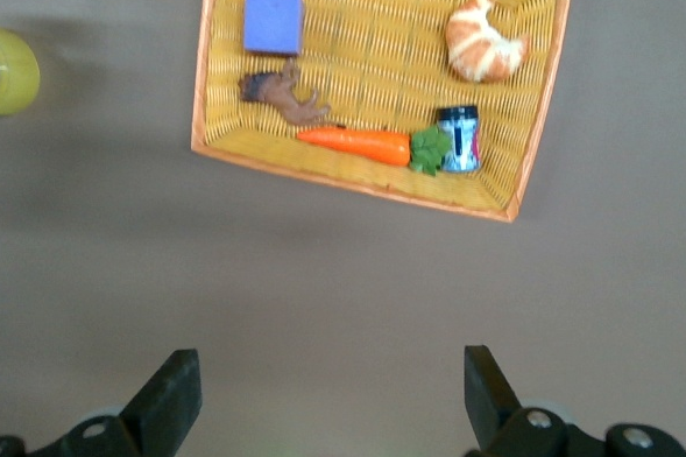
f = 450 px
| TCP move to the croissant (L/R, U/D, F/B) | right: 15cm, up: 17cm and forward: 36cm |
